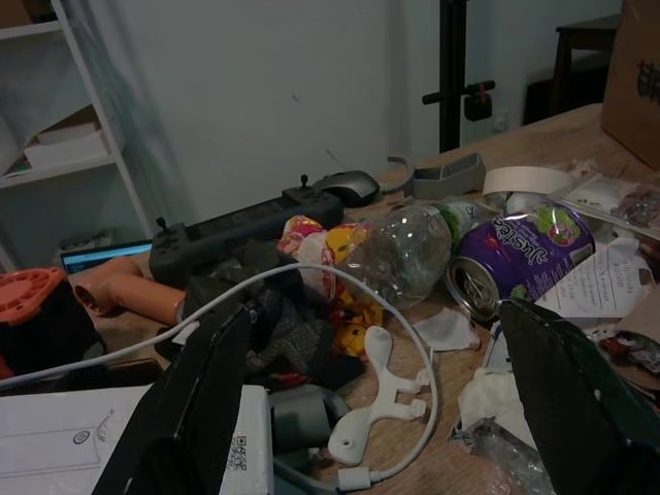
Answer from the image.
Measured end to end, the purple can is approximately 10 centimeters.
To fit around the purple can, the fingers should spread 6 centimeters.
Between the purple can at (517,255) and the white paper at (603,288), the distance is 5 centimeters.
The depth of the purple can is 28 centimeters.
